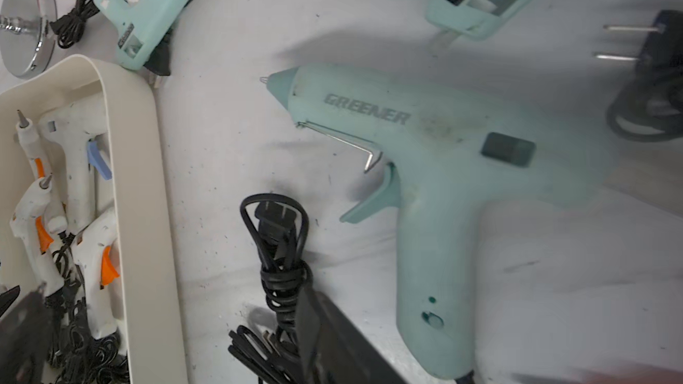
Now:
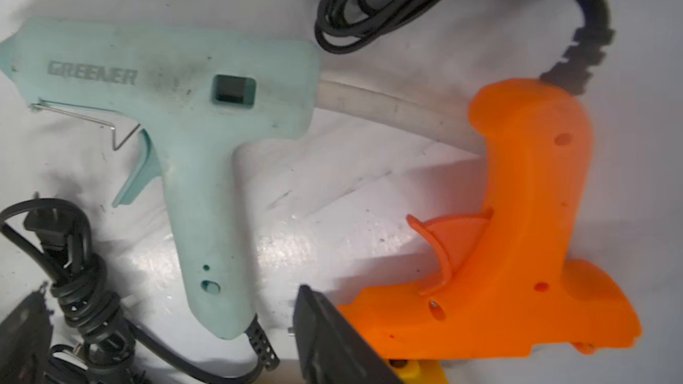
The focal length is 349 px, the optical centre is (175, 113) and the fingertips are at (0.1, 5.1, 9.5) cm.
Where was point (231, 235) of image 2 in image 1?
[466, 279]
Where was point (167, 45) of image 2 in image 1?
[441, 100]
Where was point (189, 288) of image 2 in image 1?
[404, 315]
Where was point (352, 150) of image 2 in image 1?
[633, 240]
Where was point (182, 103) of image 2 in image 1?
[448, 148]
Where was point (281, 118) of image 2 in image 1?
[559, 185]
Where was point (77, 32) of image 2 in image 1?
[354, 77]
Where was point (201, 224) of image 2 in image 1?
[437, 258]
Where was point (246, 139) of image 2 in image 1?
[509, 194]
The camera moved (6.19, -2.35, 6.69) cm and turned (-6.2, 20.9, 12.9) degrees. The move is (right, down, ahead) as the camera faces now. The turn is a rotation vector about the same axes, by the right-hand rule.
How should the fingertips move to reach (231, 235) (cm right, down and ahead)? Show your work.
Match in image 1: (466, 279)
Lens distortion: small
Without the rotation = (466, 279) rotated by (6.2, -20.9, -12.9) degrees = (308, 167)
Parallax in x = 308 - 231 = 77 px
Pixels from centre = 308 - 175 = 133 px
Depth = (focal length * move right - pixels from centre * move ahead) / parallax = (349 * 6.19 - 133 * 6.69) / 77 = (2160.31 - 889.77) / 77 = 1270.54 / 77 = 16.5 cm
Right of the camera ≈ 2.6 cm
Down from the camera ≈ 5.4 cm
Offset = (right, down, depth) - fingertips = (2.6, 5.4, 16.5) - (0.1, 5.1, 9.5) = (2.5, 0.3, 7.0) cm
If I closed now, would that point be between the fingertips? no
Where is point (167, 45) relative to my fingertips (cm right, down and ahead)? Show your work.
Match in image 1: (441, 100)
Lens distortion: small
Without the rotation = (441, 100) rotated by (6.2, -20.9, -12.9) degrees = (270, 30)
Parallax in x = 270 - 167 = 103 px
Pixels from centre = 270 - 175 = 95 px
Depth = (focal length * move right - pixels from centre * move ahead) / parallax = (349 * 6.19 - 95 * 6.69) / 103 = (2160.31 - 635.55) / 103 = 1524.76 / 103 = 14.8 cm
Right of the camera ≈ -0.4 cm
Down from the camera ≈ -2.7 cm
Offset = (right, down, depth) - fingertips = (-0.4, -2.7, 14.8) - (0.1, 5.1, 9.5) = (-0.5, -7.8, 5.3) cm
If I closed now, would that point be between the fingertips? no
